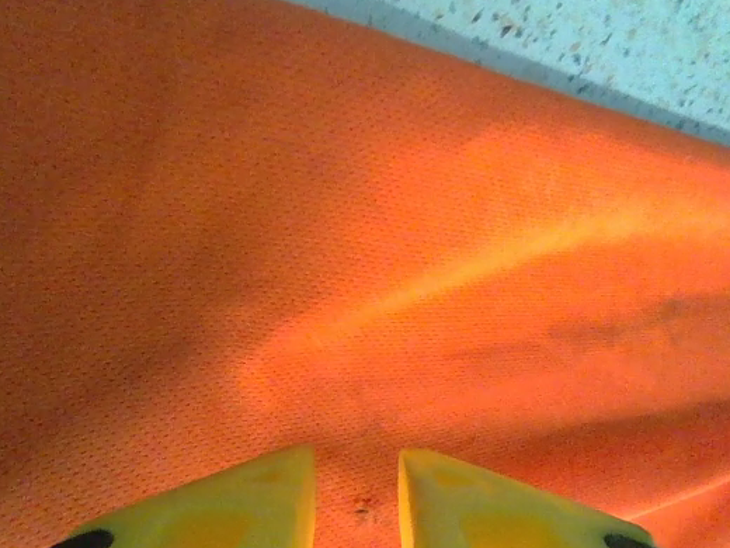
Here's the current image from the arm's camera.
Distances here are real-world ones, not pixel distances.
(1) Work out how far the spot at pixel (x=520, y=314) is from the spot at pixel (x=261, y=396). Use a full sentence.
Solution: The distance separating the spot at pixel (x=520, y=314) and the spot at pixel (x=261, y=396) is roughly 7.3 cm.
(2) From the camera, how far is the t-shirt at (x=320, y=221)? Use a full sentence.
Solution: In camera coordinates, the t-shirt at (x=320, y=221) has a depth of 10.9 cm.
(3) I need to know if the spot at pixel (x=680, y=107) is closer than 41 cm to the camera. True or false?
Solution: true
(4) What distance is there between the t-shirt at (x=320, y=221) and the spot at pixel (x=79, y=321)? Use a full sentence.
Solution: In the real scene, the t-shirt at (x=320, y=221) and the spot at pixel (x=79, y=321) are separated by 4.7 cm, point to point.
(5) What's the distance from my viewpoint to the spot at pixel (x=79, y=321)? Use a full sentence.
Solution: Along the camera's viewing axis, the spot at pixel (x=79, y=321) is 9.0 cm out.
